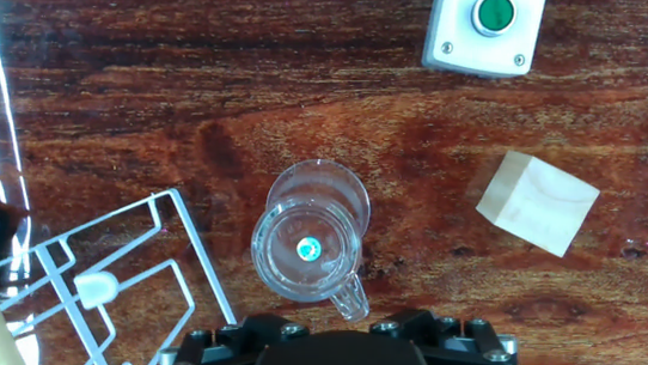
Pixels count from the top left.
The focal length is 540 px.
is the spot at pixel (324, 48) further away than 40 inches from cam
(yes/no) No.
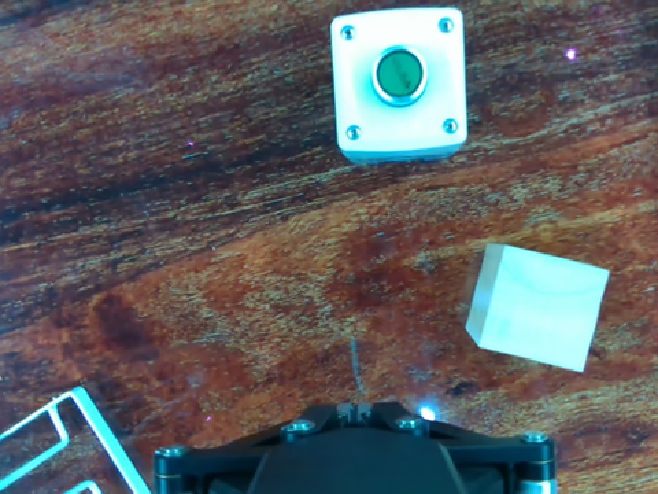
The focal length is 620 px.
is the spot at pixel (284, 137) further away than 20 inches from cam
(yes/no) No.
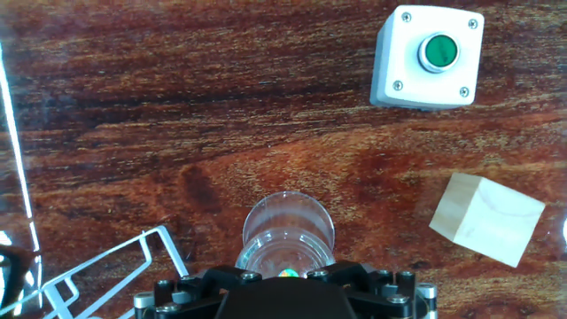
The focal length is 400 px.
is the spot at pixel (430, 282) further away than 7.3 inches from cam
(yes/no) Yes.
